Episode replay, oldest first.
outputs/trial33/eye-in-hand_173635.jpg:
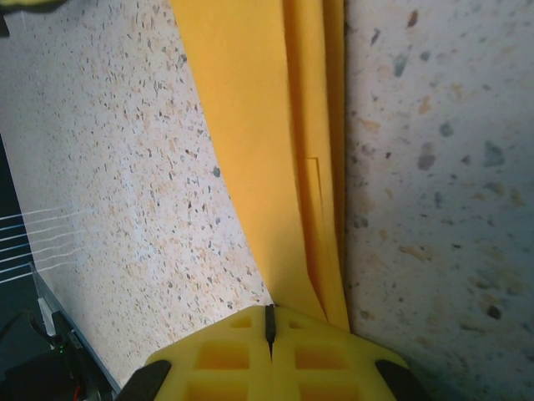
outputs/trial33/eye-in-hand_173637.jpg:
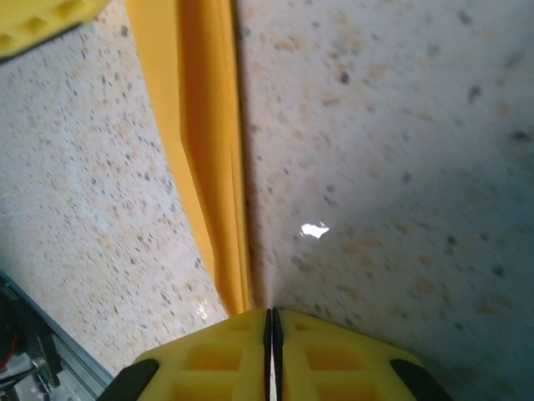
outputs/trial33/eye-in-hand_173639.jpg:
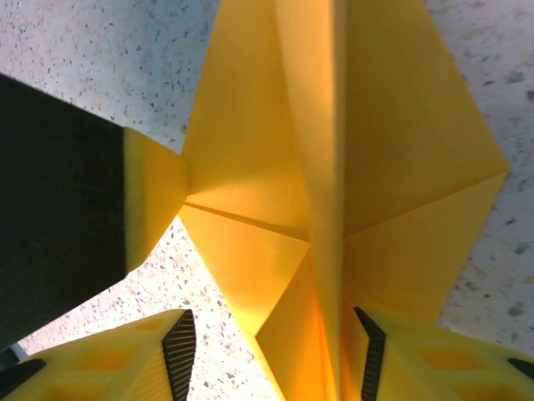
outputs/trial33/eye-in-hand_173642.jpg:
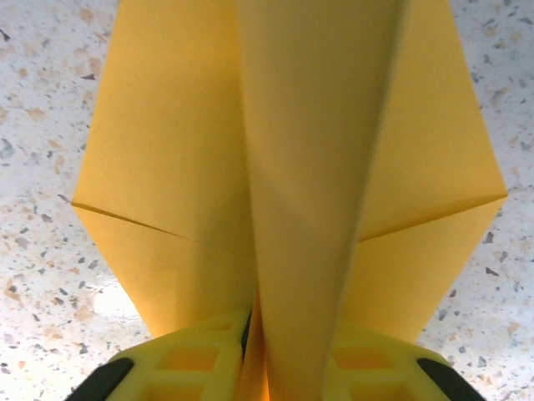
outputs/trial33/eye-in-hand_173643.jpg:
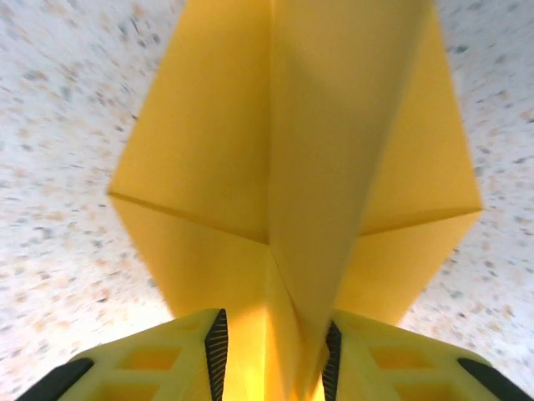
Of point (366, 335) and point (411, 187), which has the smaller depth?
Should be point (366, 335).
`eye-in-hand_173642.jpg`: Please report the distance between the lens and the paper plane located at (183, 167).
Roughly 0.084 m from the viewpoint.
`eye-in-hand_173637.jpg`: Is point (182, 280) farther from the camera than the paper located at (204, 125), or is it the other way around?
I'd go with point (182, 280).
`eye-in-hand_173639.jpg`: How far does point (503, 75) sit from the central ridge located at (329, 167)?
About 0.048 m.
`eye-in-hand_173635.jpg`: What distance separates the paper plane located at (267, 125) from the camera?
0.076 m from the camera.
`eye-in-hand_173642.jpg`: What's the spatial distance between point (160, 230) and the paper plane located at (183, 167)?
Best guess: 0.018 m.
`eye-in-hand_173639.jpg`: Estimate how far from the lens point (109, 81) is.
Depth: 0.162 m.
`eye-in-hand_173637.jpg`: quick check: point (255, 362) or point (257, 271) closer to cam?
Closer: point (255, 362)
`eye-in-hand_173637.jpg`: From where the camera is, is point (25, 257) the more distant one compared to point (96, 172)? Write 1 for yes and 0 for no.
1
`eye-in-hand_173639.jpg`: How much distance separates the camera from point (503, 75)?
It's about 0.080 m away.
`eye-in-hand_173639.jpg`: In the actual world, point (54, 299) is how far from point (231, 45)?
0.096 m
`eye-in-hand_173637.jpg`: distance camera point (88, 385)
It's 0.265 m away.
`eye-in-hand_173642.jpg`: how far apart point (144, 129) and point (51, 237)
approx 0.040 m
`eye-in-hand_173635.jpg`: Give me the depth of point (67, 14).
It's about 0.169 m away.
